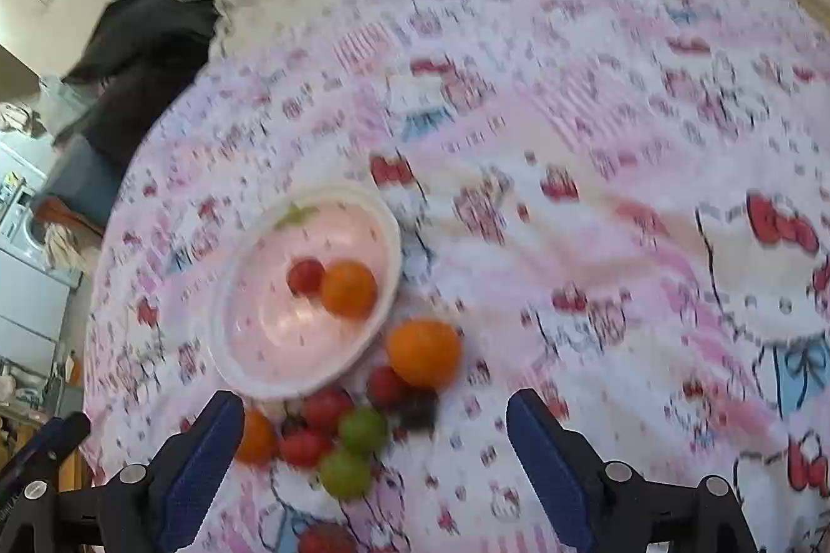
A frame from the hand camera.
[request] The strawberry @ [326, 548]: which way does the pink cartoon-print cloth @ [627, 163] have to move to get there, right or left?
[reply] left
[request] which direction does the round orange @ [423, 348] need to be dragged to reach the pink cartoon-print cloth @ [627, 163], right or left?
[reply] right
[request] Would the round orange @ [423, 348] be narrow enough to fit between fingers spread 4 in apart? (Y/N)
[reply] Y
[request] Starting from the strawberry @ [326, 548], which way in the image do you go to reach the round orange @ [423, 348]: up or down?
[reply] up
